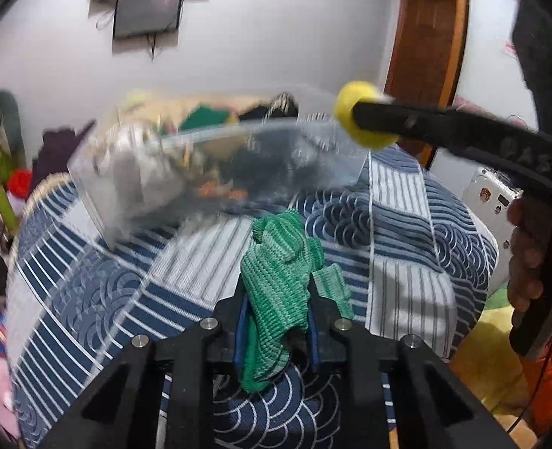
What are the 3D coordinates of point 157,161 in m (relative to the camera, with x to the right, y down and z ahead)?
(-0.076, -0.040, 0.130)

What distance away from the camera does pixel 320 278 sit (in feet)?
0.378

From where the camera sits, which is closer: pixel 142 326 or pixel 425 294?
pixel 142 326

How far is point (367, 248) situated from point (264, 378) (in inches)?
4.85

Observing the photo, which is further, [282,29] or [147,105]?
[282,29]

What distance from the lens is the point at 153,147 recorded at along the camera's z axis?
12.2 cm

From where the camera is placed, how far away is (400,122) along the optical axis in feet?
0.309

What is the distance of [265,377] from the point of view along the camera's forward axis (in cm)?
8.7

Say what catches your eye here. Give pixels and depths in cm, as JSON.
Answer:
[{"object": "blue patterned bedspread", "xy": [407, 220], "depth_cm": 19.9}, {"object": "ball", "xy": [352, 95], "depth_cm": 11.9}, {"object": "wooden door", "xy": [422, 55], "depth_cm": 131.9}, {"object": "green knitted cloth", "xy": [277, 276], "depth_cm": 10.2}]

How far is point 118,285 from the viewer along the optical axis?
0.423 ft

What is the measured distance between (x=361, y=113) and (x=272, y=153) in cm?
7.5

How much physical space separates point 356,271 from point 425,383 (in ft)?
0.356

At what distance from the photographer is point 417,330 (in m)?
0.118

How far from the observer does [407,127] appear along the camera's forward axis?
0.303ft

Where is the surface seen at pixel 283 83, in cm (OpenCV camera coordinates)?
(5.5, -106.1, 150.6)

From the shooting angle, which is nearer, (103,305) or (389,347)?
(389,347)

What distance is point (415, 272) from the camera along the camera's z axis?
15.2 centimetres

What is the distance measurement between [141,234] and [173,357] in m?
0.126
